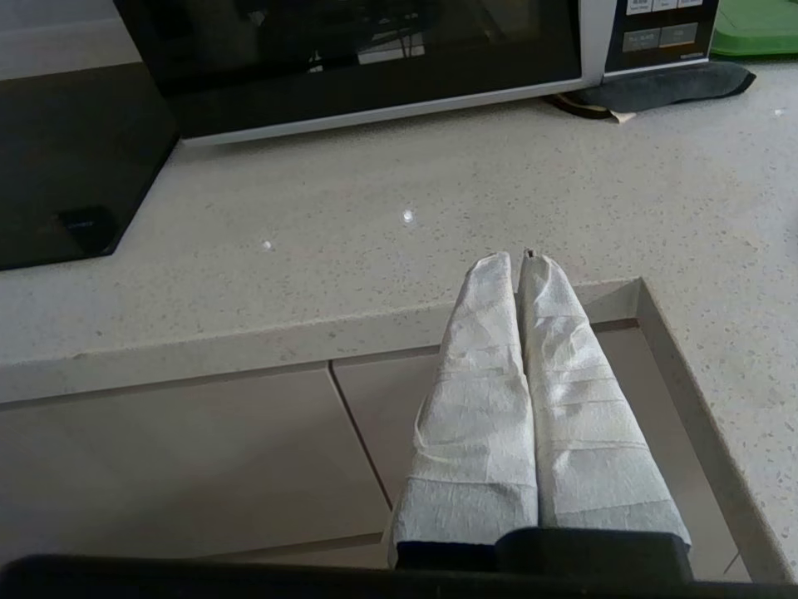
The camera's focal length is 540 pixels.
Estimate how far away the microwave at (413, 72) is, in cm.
44.1
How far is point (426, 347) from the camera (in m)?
0.337
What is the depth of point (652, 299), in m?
0.308
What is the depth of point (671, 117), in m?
0.448
